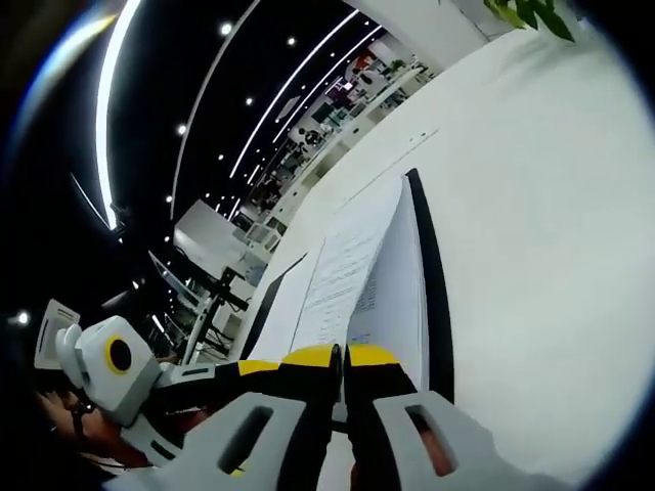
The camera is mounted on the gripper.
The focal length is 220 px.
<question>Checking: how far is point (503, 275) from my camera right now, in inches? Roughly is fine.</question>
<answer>approximately 4 inches</answer>
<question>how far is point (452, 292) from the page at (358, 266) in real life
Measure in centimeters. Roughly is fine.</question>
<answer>approximately 12 centimeters</answer>
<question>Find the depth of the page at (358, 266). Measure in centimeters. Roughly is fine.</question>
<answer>approximately 25 centimeters</answer>
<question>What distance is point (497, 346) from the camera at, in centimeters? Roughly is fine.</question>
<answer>approximately 9 centimeters</answer>
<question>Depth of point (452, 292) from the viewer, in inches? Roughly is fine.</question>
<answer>approximately 5 inches</answer>
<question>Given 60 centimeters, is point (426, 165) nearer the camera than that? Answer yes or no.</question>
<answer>yes</answer>
